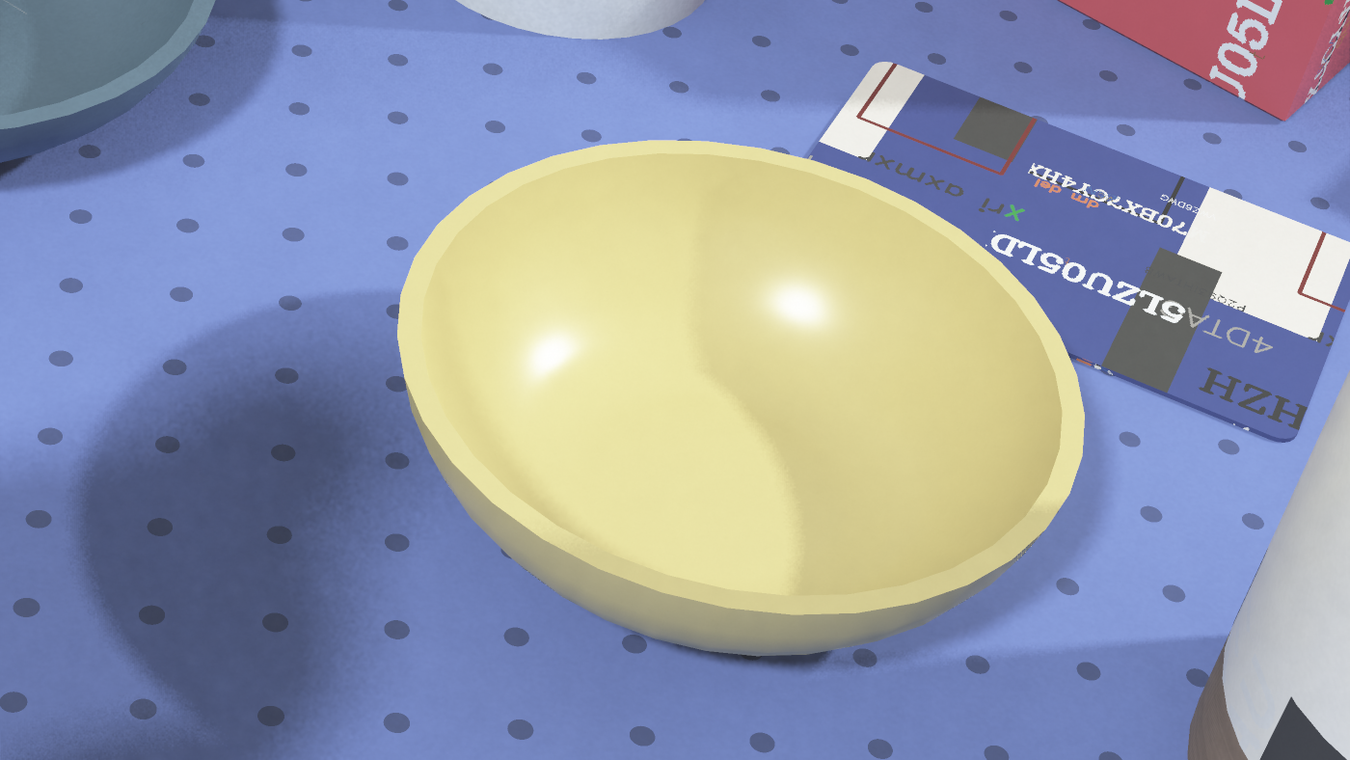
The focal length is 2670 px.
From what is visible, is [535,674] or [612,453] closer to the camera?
[535,674]

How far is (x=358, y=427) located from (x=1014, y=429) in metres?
0.088

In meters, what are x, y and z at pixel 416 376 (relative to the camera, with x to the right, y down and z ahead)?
(-0.032, 0.000, 0.330)

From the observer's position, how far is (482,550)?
34.9 cm

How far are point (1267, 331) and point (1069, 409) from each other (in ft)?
0.249

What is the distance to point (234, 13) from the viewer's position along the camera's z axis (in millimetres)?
426

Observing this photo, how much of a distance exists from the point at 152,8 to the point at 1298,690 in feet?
0.660

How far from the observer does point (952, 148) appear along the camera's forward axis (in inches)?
16.99

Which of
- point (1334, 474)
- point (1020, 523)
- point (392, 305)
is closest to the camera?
point (1334, 474)

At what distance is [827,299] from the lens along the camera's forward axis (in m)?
0.378

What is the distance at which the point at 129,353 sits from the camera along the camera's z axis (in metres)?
0.365

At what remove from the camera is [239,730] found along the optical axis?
32.0 centimetres

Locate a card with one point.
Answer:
[1114, 248]

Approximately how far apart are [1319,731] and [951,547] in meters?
0.058

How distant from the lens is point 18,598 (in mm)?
329

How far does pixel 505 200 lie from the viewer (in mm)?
360

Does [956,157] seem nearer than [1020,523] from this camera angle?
No

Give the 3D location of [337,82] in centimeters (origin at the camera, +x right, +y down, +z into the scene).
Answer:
(-5.3, -4.6, 41.8)
